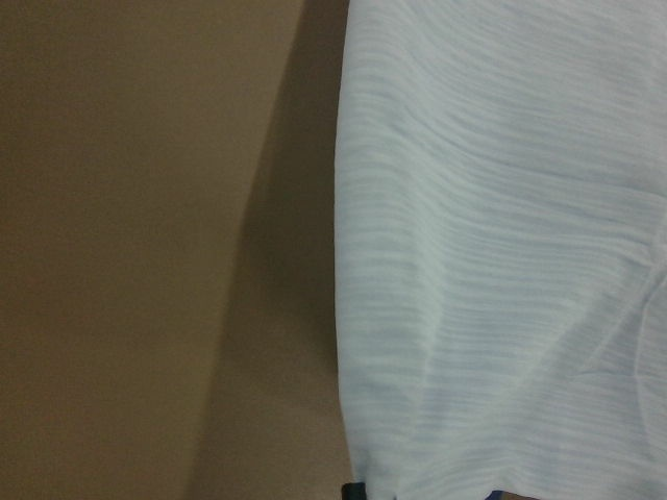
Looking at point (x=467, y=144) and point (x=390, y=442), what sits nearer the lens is point (x=390, y=442).
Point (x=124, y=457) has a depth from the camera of 0.206 metres.
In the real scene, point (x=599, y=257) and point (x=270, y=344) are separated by 0.163 metres, point to point.
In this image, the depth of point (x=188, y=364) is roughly 0.210 metres.
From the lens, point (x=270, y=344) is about 0.216 metres away.
